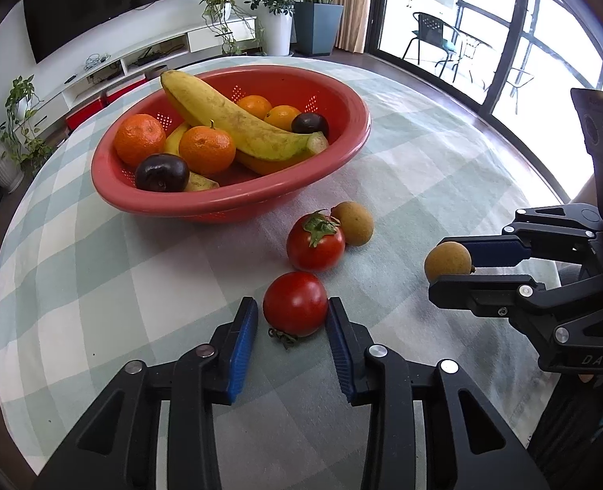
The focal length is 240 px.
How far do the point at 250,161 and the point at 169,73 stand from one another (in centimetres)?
11.6

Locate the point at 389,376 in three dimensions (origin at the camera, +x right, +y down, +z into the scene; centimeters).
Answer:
(2.7, 3.9, 6.2)

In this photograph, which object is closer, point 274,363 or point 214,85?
point 274,363

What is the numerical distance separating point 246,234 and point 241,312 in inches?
2.58

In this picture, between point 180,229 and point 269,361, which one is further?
point 180,229

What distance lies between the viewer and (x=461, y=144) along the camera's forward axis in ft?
0.767

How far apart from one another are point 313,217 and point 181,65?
2.194m

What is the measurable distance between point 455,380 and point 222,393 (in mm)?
71

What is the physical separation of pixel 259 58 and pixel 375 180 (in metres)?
0.375

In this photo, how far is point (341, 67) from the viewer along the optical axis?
13.43 inches

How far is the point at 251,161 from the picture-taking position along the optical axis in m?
0.169

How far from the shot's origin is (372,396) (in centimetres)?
6.3

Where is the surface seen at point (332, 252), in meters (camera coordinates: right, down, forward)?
(0.016, 0.004, 0.127)

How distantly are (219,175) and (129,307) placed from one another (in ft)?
0.392

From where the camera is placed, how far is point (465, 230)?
0.168 m

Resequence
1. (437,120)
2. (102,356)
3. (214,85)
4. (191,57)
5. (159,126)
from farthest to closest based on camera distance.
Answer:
(191,57), (437,120), (214,85), (159,126), (102,356)

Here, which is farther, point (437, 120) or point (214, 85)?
point (437, 120)

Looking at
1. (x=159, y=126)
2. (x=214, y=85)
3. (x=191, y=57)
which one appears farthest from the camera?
(x=191, y=57)

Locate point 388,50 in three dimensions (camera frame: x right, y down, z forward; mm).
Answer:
(972, -2088, 1878)

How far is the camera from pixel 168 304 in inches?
5.07

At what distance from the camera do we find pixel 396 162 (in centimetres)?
20.3

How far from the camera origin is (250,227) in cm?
16.0

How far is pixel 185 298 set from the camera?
5.19 inches
